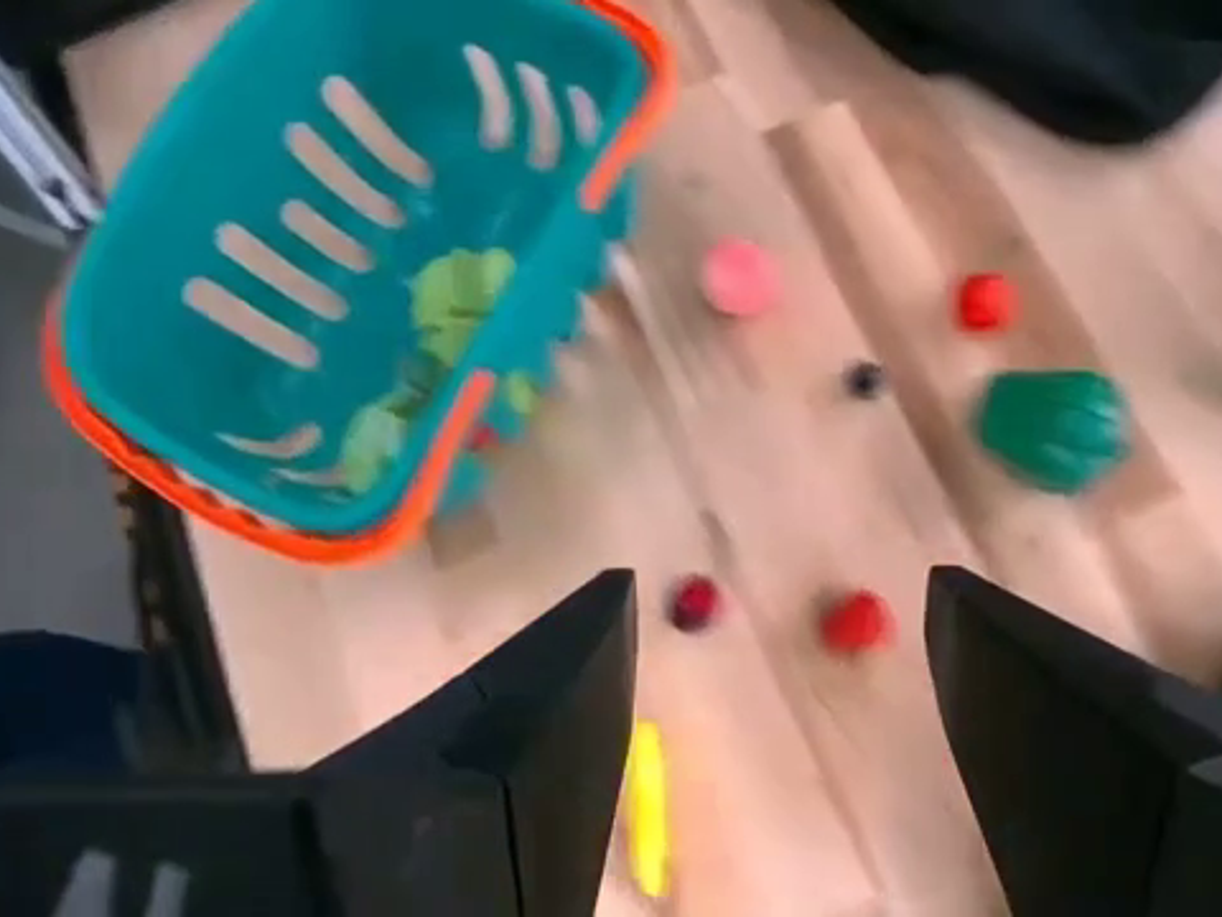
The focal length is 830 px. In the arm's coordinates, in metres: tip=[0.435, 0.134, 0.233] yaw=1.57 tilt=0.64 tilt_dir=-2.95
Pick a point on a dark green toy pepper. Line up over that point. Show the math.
Dark green toy pepper: at (1050, 421)
Where the gripper would land: (818, 656)
Error right in the picture ~ 0.091 m
Error up in the picture ~ 0.086 m
Picture right, in the arm's axes = (cos(yaw), sin(yaw)) = (cos(1.57), sin(1.57)) = (0.001, 1.000)
Picture up, in the arm's axes = (-sin(yaw), cos(yaw)) = (-1.000, 0.001)
Move = error right * picture right + error up * picture up = 0.091 * (0.001, 1.000) + 0.086 * (-1.000, 0.001) = (-0.086, 0.091) m
Target = tip + move = (0.435, 0.134) + (-0.086, 0.091) = (0.349, 0.225) m
Distance to move = sqrt((-0.086)**2 + 0.091**2) = 0.125 m
Lined up already (within 0.02 m)? 0.125 >= 0.02, so no
